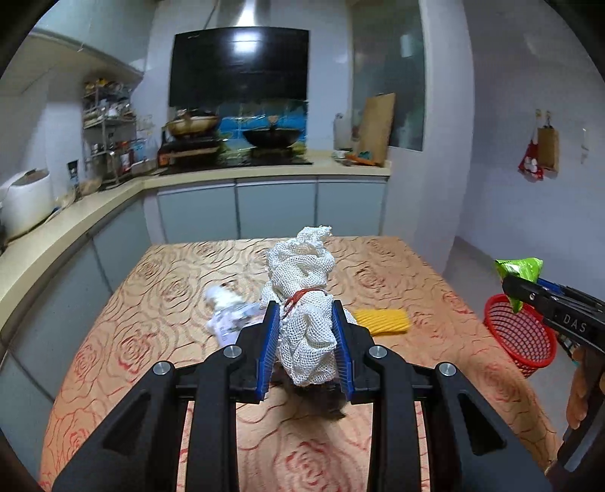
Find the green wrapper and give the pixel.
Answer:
[520, 267]

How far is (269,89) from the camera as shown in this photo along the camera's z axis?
45.21 inches

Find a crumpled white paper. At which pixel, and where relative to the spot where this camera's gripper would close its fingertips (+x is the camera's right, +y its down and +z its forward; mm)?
[227,310], offset (-97, 42, 154)

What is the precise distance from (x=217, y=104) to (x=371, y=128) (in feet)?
3.11

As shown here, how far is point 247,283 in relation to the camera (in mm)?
400

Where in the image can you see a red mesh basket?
(526, 337)

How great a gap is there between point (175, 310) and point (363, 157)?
1167 mm

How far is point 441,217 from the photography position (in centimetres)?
96.7

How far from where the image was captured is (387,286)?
398mm

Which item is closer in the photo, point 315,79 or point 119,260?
point 119,260

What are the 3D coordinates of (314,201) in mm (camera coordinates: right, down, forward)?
(55, -234, 1069)

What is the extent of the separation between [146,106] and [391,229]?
5.509 ft

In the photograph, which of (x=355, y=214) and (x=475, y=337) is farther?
(x=355, y=214)

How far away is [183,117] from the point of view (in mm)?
791

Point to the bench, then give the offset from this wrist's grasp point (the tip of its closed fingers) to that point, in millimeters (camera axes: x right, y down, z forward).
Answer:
[151, 303], offset (-257, 53, 201)

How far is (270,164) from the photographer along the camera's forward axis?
1.01 meters

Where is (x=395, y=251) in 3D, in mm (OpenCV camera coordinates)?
(219, 1, 517)

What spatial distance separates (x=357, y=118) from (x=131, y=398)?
1.63m

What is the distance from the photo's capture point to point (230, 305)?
30.0cm

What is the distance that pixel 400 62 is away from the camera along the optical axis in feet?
2.59

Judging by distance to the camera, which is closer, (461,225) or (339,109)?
(339,109)
